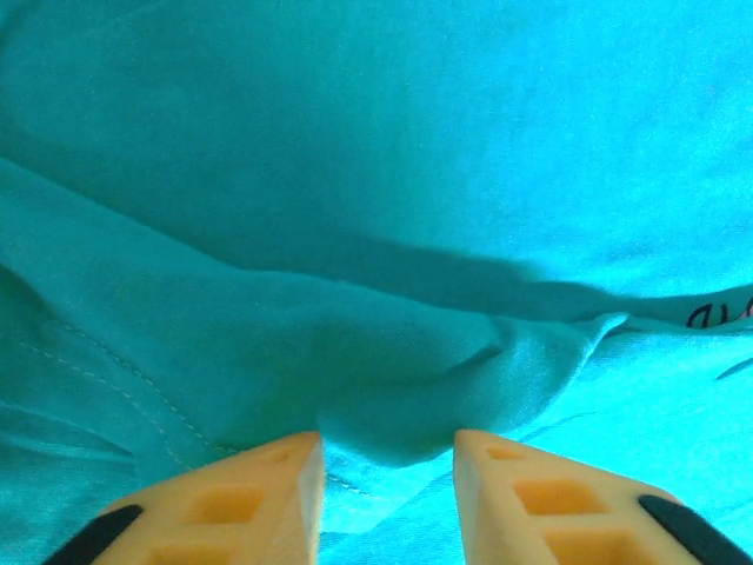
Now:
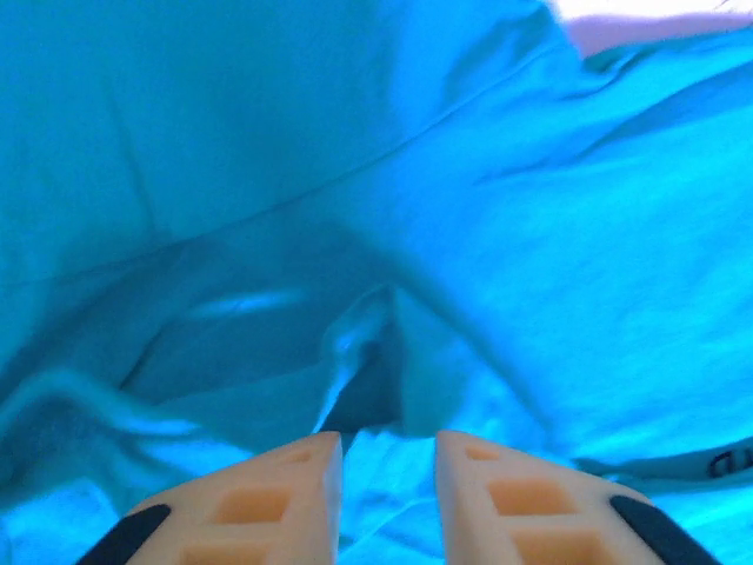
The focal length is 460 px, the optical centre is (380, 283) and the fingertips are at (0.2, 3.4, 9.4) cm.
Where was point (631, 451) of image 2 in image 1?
[625, 285]
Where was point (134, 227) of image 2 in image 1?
out of view
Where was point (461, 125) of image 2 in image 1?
out of view
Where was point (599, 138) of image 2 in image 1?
out of view
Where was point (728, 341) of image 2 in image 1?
[728, 180]
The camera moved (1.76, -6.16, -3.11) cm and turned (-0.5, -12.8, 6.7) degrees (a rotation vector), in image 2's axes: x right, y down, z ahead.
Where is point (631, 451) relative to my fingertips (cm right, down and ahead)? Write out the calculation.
Same point in image 1: (625, 285)
Lens distortion: small
With the camera's turn undone = (625, 285) rotated by (0.5, 12.8, -6.7) degrees = (775, 241)
Shift in y = 241 - 451 = -210 px
Pixels from centre = 241 - 283 = -42 px
Depth = (focal length · move down - pixels from centre · move ahead) / shift = (460 · (-6.16) - (-42) · (-3.11)) / (-210) = (-2833.6 - 130.62) / (-210) = -2964.22 / (-210) = 14.1 cm
Right of the camera = (x - centre x) · depth / focal length = (631 - 380) · 14.1 / 460 = 7.7 cm
Down from the camera = (y - centre y) · depth / focal length = (451 - 283) · 14.1 / 460 = 5.1 cm
Offset = (right, down, depth) - fingertips = (7.7, 5.1, 14.1) - (0.2, 3.4, 9.4) = (7.5, 1.7, 4.7) cm
Between the fingers? no
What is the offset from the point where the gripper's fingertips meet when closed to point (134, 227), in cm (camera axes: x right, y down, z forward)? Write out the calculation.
Same point in image 1: out of view, so can't triangulate
Depth by eye ≈ 12.5 cm
Right of the camera = (x - centre x) · depth / focal length = (134 - 380) · 12.5 / 460 = -6.7 cm
Down from the camera = (y - centre y) · depth / focal length = (227 - 283) · 12.5 / 460 = -1.5 cm
Offset = (right, down, depth) - fingertips = (-6.7, -1.5, 12.5) - (0.2, 3.4, 9.4) = (-6.9, -4.9, 3.1) cm
Between the fingers? no
